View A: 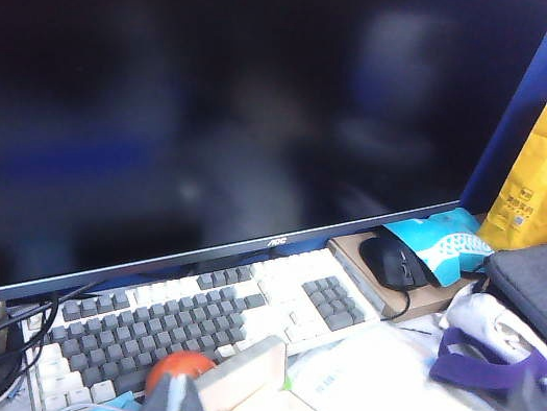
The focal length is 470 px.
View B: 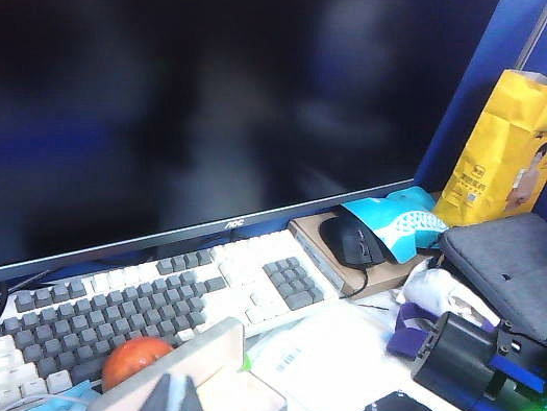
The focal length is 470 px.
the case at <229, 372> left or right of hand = Right
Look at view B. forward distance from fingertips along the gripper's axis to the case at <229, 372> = 26 cm
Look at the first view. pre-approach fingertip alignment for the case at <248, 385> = Right: 3 cm and down: 30 cm
